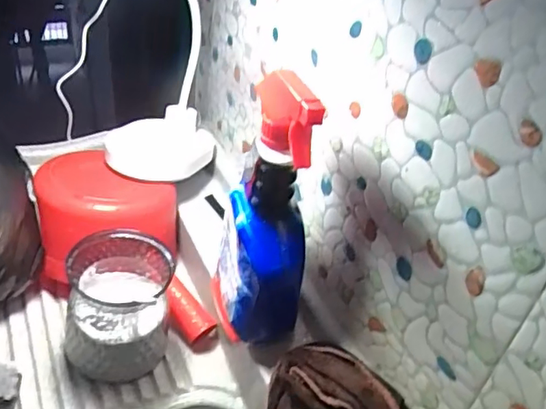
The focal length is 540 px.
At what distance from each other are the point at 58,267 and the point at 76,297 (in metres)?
0.099

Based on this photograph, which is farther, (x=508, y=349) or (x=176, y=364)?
(x=176, y=364)

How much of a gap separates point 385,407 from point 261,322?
140 mm

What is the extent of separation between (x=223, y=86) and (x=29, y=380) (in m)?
0.416

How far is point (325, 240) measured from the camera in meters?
0.542

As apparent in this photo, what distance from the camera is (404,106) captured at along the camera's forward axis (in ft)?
1.276

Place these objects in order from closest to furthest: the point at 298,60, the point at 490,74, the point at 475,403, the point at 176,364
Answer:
1. the point at 490,74
2. the point at 475,403
3. the point at 298,60
4. the point at 176,364

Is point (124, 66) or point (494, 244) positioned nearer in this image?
point (494, 244)

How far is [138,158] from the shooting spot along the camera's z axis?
0.690m

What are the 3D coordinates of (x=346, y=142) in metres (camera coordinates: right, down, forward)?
(0.064, -0.054, 0.473)

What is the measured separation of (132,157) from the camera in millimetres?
693

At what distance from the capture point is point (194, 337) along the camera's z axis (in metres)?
0.606

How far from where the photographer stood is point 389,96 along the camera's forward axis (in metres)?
0.404

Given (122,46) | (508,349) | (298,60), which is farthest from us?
(122,46)

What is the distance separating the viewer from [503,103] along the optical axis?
0.311 meters

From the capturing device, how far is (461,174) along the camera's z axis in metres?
0.353

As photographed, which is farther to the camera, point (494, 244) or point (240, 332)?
point (240, 332)

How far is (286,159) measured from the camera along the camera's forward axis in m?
0.440

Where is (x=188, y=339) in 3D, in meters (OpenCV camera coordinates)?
(-0.094, 0.151, 0.607)

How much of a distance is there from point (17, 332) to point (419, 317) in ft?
1.417

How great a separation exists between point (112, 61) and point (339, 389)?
0.918 metres

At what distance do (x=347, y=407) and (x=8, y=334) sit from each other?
37.3 cm

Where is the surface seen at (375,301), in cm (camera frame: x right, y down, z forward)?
(9.1, 8.6, 48.3)
